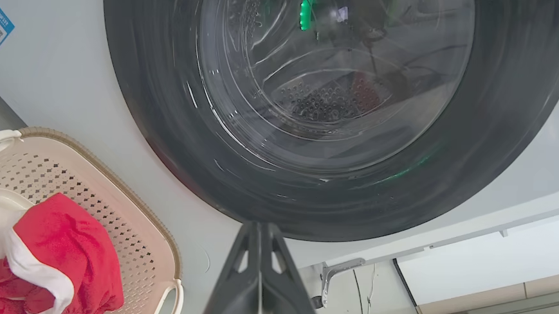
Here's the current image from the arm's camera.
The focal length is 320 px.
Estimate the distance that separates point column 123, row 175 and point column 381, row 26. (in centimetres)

39.9

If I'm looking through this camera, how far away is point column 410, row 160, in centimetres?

37.8

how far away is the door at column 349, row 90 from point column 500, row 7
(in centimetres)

16.4

